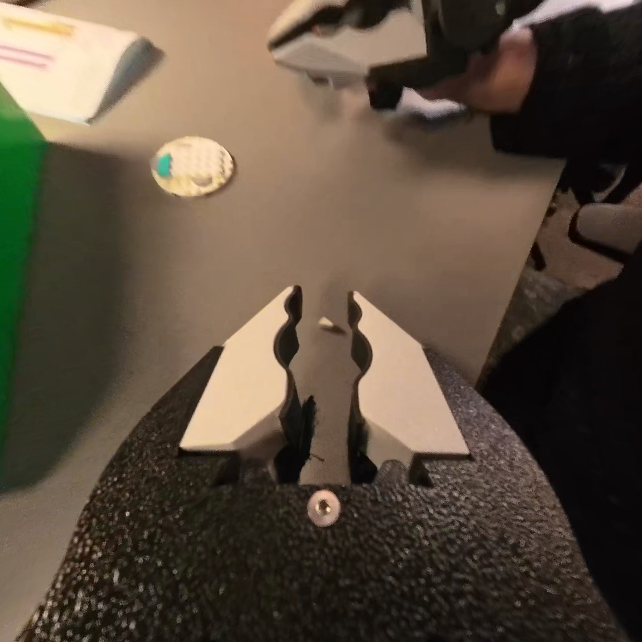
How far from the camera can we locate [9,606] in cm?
12.7

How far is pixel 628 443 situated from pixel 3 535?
35.1cm

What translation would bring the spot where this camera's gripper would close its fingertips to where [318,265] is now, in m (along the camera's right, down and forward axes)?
(-0.002, -0.027, 0.051)

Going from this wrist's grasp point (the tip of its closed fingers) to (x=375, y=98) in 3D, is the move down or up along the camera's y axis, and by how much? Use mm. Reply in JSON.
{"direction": "up", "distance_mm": 160}

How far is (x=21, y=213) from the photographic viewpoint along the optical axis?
0.191 meters

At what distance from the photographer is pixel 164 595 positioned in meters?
0.040

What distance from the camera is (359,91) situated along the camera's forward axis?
278 millimetres

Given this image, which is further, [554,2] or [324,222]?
[554,2]

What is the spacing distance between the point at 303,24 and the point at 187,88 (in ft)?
0.533

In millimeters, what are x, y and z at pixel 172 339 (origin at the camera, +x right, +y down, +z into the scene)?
(-97, 12, 177)

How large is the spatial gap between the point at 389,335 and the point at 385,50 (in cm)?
19.8

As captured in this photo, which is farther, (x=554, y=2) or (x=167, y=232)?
(x=554, y=2)

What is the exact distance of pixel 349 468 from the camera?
15.6cm

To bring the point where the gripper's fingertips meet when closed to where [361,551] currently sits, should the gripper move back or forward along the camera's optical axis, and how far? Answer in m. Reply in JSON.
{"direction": "back", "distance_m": 0.108}

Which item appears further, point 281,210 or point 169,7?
point 169,7

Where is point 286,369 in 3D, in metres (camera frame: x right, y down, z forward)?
(-0.011, 0.016, 0.087)

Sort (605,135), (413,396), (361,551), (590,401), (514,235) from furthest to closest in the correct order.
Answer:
(605,135), (514,235), (590,401), (413,396), (361,551)

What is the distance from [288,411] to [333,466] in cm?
10.4

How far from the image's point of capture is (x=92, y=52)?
253 mm

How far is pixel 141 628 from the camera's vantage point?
37 millimetres

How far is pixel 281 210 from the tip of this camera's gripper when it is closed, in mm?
106

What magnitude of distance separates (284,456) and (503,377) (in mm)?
257

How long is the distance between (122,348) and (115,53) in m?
0.288

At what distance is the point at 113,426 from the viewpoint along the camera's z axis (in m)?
0.157

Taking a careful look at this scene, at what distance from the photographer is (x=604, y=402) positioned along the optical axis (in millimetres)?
186

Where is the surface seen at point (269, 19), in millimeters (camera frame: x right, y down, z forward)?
(-61, -354, 316)

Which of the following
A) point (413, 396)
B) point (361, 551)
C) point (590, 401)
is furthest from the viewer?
point (590, 401)
